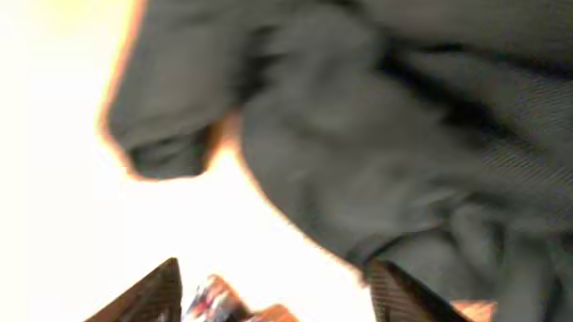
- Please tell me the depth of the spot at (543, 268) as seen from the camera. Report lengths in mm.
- Roughly 144 millimetres.
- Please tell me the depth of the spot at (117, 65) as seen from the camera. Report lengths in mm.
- Roughly 243 millimetres.
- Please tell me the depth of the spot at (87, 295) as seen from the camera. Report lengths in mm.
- Roughly 293 millimetres.
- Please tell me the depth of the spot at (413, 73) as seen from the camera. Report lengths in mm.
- Roughly 163 millimetres.
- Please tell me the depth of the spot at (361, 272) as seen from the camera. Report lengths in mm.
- Roughly 178 millimetres.
